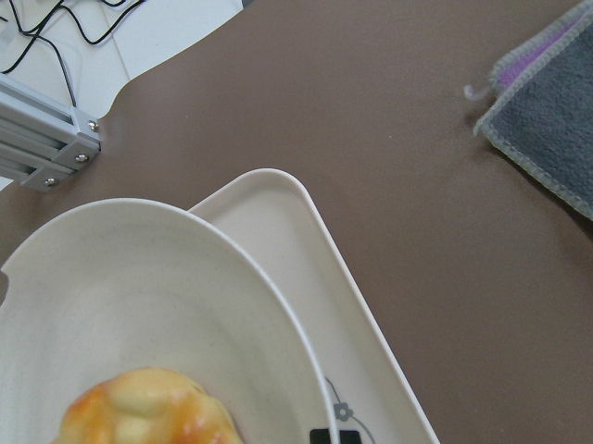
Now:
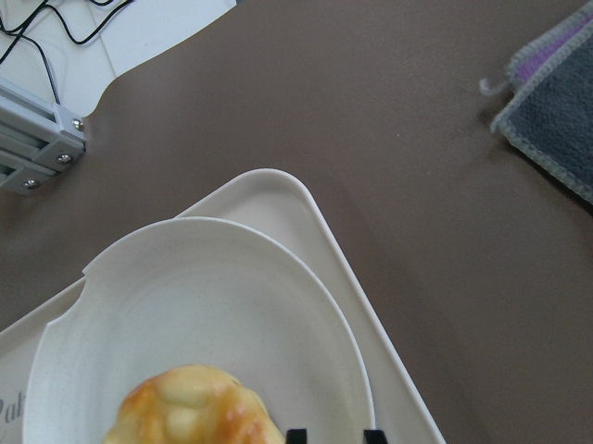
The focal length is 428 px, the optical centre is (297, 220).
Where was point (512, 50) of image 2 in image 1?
[497, 56]
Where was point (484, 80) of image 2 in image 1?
[468, 86]
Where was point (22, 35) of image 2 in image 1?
[39, 36]
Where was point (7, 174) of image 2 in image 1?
[29, 173]
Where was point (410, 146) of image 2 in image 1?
[401, 147]
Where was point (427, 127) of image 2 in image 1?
[417, 129]
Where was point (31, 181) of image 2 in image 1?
[50, 179]
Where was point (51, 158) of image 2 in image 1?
[69, 158]
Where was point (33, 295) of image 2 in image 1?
hidden
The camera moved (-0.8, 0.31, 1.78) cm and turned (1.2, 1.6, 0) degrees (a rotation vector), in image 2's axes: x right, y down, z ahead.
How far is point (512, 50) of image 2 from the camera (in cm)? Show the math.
In image 1: (497, 56)
Lens distortion: small
Corrected for the turn = (497, 56) rotated by (-1.2, -1.6, 0) degrees = (481, 68)
Disparity in x = 481 - 512 = -31 px
Pixels from centre = 481 - 297 = 184 px
Depth = (focal length * move right - pixels from centre * move ahead) / disparity = (428 * (-0.8) - 184 * 1.78) / (-31) = (-342.4 - 327.52) / (-31) = -669.92 / (-31) = 21.6 cm
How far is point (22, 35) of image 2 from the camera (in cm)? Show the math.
In image 1: (39, 36)
Lens distortion: small
Corrected for the turn = (39, 36) rotated by (-1.2, -1.6, 0) degrees = (25, 43)
Disparity in y = 43 - 35 = 8 px, too small to triangulate
Depth: about 54.6 cm
